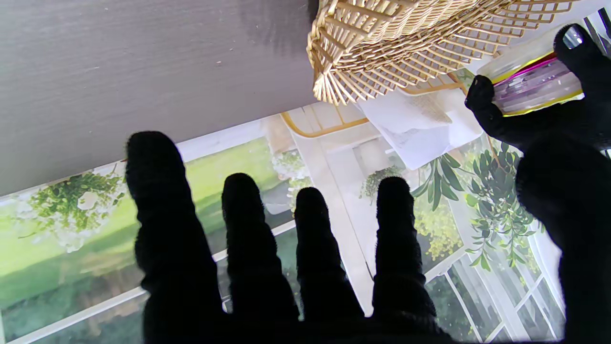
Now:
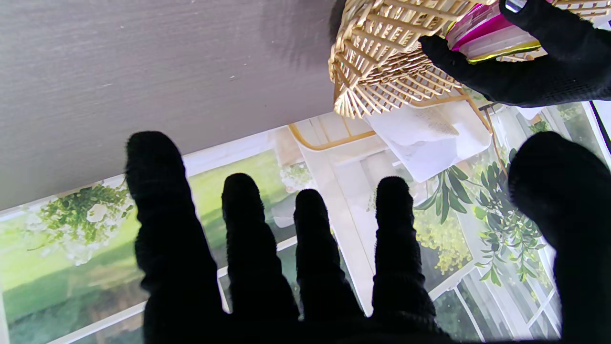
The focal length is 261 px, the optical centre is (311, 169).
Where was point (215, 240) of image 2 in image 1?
[209, 226]
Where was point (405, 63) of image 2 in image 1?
[388, 50]
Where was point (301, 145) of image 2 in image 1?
[294, 132]
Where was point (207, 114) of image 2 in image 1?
[197, 101]
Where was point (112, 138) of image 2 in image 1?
[102, 124]
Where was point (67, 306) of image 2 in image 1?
[59, 292]
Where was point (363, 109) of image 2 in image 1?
[348, 96]
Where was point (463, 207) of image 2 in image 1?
[455, 194]
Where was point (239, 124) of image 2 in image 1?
[230, 112]
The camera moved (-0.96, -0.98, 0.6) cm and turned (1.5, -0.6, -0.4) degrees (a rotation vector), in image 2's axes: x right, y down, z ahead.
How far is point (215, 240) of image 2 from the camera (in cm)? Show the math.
In image 1: (209, 226)
Lens distortion: small
Corrected for the turn = (209, 226) rotated by (-1.5, 0.6, 0.4) degrees = (211, 232)
Disparity in y = 232 − 240 = -8 px, too small to triangulate
Estimated depth ≈ 45.7 cm
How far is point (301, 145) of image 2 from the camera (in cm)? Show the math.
In image 1: (294, 132)
Lens distortion: small
Corrected for the turn = (294, 132) rotated by (-1.5, 0.6, 0.4) degrees = (297, 139)
Disparity in y = 139 − 145 = -6 px, too small to triangulate
Estimated depth ≈ 52.7 cm
